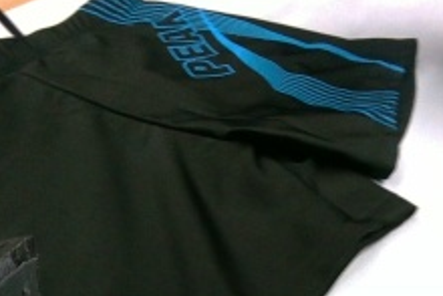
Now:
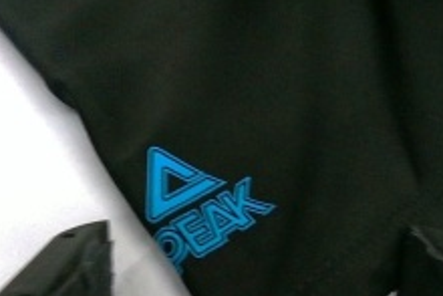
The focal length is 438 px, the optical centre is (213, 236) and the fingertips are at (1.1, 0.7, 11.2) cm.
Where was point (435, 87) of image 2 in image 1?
[255, 261]
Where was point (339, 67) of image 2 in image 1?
[199, 268]
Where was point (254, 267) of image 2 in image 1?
out of view
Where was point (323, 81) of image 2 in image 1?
[191, 279]
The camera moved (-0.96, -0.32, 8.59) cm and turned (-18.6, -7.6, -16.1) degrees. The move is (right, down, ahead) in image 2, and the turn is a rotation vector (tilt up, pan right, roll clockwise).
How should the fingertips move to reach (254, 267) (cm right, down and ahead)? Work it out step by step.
In image 1: out of view, so can't triangulate
Depth ~ 9.4 cm
Right of the camera = (x - centre x) * depth / focal length = (254 - 213) * 9.4 / 438 = 0.9 cm
Down from the camera = (y - centre y) * depth / focal length = (267 - 236) * 9.4 / 438 = 0.7 cm
Offset = (right, down, depth) - fingertips = (0.9, 0.7, 9.4) - (1.1, 0.7, 11.2) = (-0.2, 0.0, -1.8) cm
Between the fingers? yes
